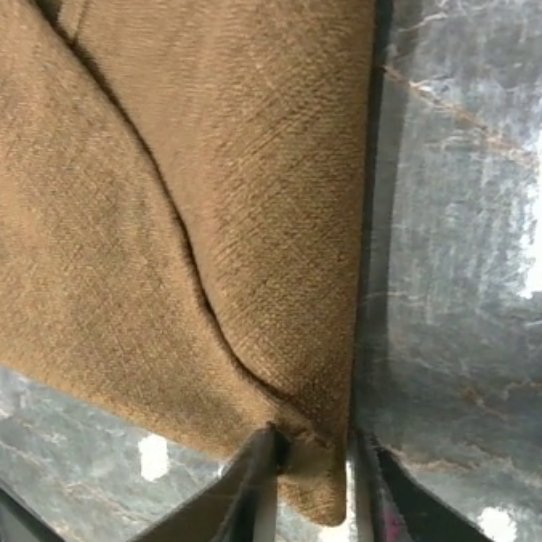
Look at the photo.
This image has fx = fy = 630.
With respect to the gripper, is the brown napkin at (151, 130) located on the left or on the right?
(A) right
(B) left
(B) left
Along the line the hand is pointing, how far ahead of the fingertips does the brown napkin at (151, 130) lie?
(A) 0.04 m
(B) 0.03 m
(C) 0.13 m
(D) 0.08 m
(D) 0.08 m
